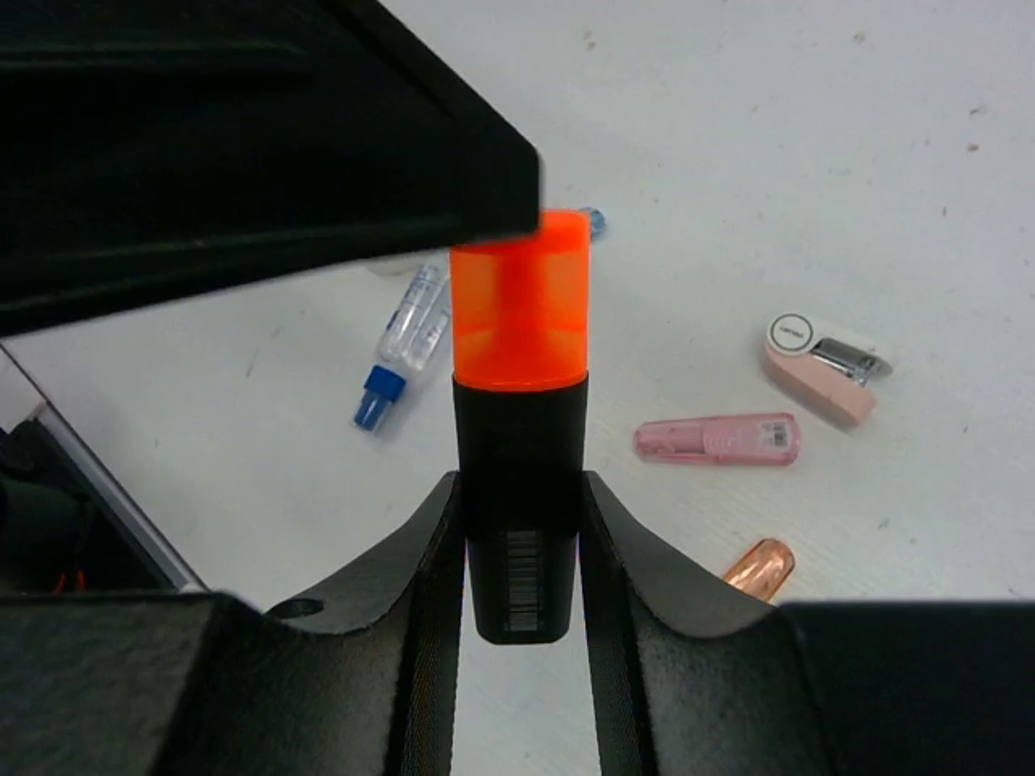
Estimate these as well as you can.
The physical width of the pink-capped highlighter at (x=764, y=440) comes out to 2.5 cm.
End to end, the pink-capped highlighter at (x=764, y=440) spans about 8.5 cm.
The pink-capped highlighter at (x=764, y=440) appears at a camera distance of 33.1 cm.
The distance between the lens and the orange-capped highlighter at (x=519, y=290) is 11.4 cm.
